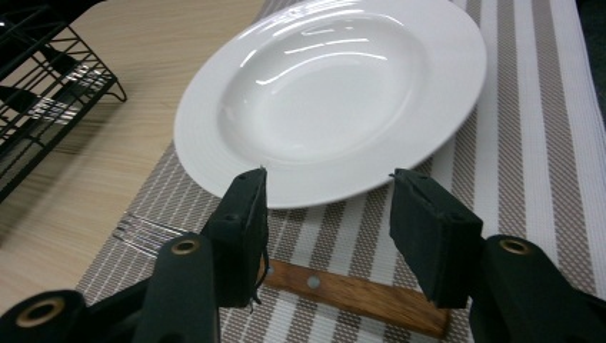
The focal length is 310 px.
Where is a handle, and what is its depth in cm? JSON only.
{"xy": [343, 290], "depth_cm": 14.9}
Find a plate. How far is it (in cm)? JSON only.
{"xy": [336, 93], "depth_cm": 24.0}
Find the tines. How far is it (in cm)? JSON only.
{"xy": [145, 236], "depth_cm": 22.2}
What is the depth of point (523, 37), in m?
0.22
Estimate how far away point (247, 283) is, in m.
0.07
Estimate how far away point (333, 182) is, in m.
0.16
